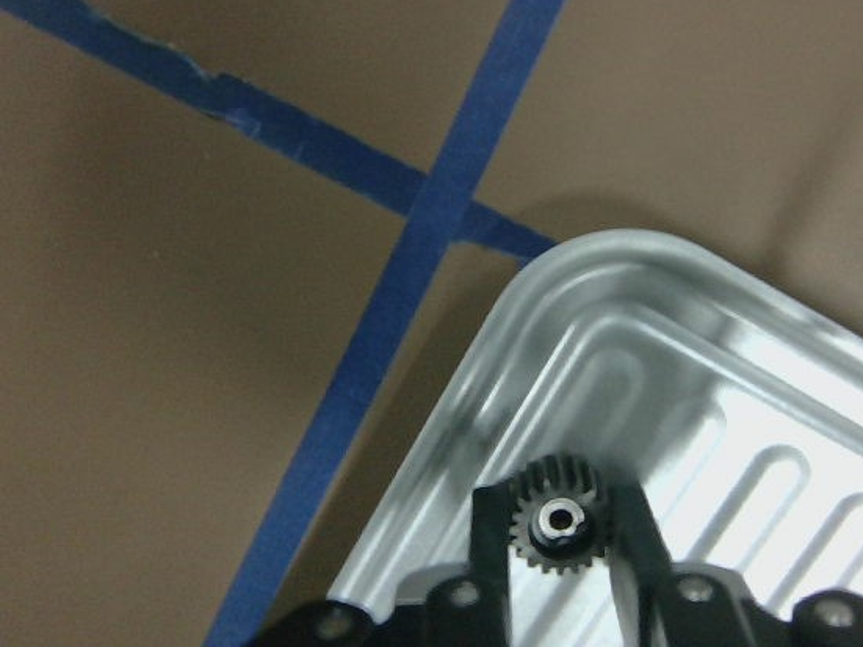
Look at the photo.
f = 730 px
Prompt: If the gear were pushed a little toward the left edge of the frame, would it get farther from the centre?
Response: no

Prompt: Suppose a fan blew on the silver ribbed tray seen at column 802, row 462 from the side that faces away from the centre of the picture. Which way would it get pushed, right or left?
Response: left

